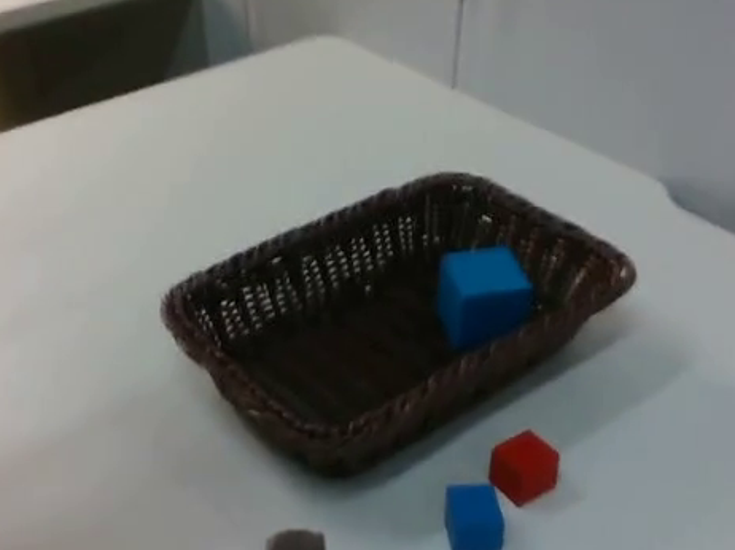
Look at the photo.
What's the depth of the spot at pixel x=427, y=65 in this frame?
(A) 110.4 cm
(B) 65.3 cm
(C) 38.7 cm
A
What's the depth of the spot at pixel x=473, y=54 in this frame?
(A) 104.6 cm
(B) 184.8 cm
A
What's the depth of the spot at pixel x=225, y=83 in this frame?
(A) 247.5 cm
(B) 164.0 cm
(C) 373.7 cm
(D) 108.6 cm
D
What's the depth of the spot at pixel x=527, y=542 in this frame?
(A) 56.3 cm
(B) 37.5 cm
A
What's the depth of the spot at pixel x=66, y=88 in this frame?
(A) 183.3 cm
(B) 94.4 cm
A
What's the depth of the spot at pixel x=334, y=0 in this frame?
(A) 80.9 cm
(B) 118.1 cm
B
